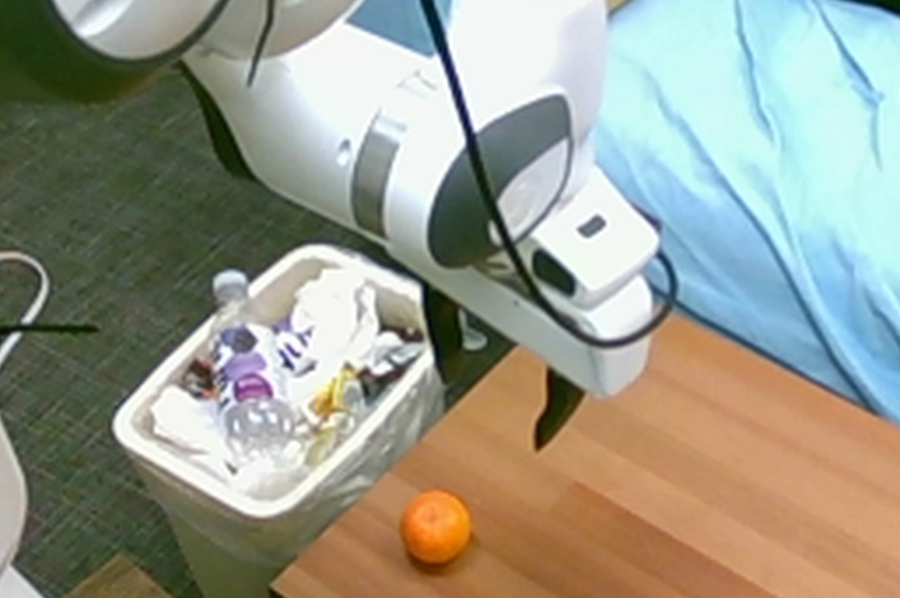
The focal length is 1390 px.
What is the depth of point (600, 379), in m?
0.84
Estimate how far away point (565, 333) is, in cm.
84.4
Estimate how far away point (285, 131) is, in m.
0.71
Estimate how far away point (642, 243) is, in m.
0.81
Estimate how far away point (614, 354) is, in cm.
82.4
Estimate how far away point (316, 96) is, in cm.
70.6
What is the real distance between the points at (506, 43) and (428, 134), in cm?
6.5
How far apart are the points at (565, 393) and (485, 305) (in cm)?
7.7
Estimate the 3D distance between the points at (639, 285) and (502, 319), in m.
0.10
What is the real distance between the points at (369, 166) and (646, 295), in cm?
21.2
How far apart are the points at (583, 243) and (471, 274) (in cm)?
10.9
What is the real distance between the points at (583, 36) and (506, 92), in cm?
6.1
